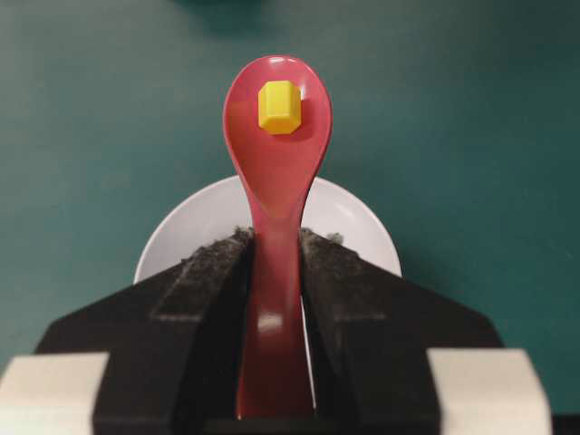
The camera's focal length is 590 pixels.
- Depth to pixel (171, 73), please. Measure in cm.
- Pixel (171, 73) sits about 53.4 cm away.
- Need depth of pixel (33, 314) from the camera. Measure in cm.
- Looks like 40.7 cm.
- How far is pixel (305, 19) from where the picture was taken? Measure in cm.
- I'd estimate 56.5 cm.
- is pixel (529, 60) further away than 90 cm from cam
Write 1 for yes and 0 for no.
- 0
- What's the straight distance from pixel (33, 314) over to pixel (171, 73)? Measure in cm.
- 24.7 cm
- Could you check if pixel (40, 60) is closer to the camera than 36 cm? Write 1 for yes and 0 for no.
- 0
